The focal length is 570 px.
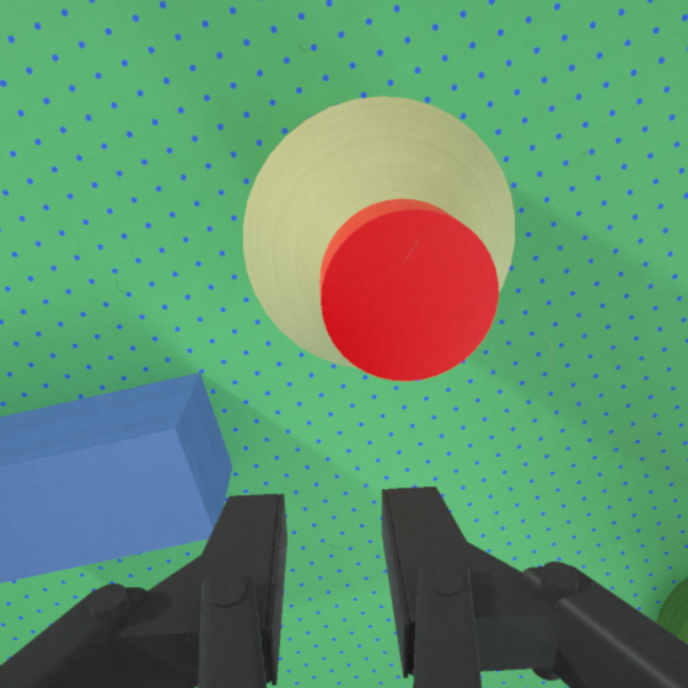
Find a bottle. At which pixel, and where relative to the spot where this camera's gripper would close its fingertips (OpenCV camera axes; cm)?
(390, 253), offset (0.9, -4.4, -0.6)

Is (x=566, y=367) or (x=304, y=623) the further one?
(x=304, y=623)

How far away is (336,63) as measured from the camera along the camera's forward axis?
8.44 inches

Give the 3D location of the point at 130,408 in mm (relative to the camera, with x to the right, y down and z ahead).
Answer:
(-89, 27, 237)

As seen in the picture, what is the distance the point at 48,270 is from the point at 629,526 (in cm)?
31.1

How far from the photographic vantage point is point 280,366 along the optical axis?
10.19 inches

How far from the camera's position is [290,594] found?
1.012 ft

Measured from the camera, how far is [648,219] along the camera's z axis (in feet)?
0.796

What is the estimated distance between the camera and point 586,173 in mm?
234

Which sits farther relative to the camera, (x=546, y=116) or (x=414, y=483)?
(x=414, y=483)

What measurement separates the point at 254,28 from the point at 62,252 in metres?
0.117

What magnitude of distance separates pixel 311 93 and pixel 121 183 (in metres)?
0.083

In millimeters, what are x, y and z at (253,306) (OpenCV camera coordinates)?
(-39, -16, 248)

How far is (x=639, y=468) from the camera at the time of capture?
0.952 ft

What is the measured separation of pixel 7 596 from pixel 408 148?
0.315 meters

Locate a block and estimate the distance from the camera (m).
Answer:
(109, 477), 0.217 m

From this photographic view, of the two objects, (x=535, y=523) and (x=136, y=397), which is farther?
(x=535, y=523)

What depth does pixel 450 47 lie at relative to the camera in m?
0.214

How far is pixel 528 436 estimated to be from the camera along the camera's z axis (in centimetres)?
28.0
